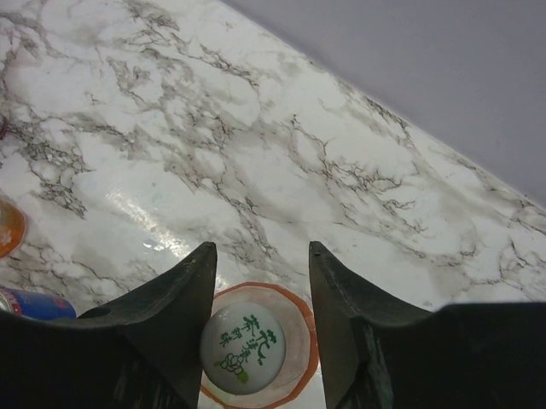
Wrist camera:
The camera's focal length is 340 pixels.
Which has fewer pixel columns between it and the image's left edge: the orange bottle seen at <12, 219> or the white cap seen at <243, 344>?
the orange bottle
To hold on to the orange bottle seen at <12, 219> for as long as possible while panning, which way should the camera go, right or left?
left
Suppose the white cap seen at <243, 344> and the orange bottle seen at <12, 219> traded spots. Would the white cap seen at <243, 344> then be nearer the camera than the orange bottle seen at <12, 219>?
no
